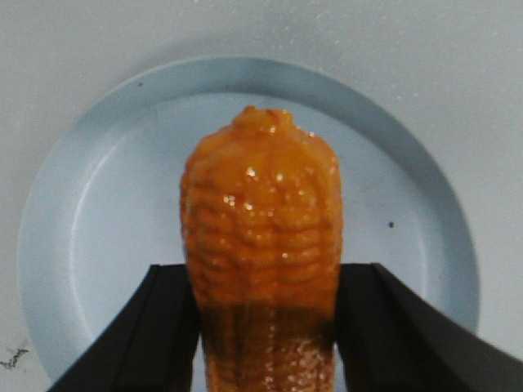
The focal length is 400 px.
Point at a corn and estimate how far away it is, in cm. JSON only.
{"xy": [260, 202], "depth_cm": 8.7}
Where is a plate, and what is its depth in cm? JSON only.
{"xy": [100, 220], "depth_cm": 18.7}
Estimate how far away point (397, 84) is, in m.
0.163
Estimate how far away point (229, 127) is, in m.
0.097
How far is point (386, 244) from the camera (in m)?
0.171
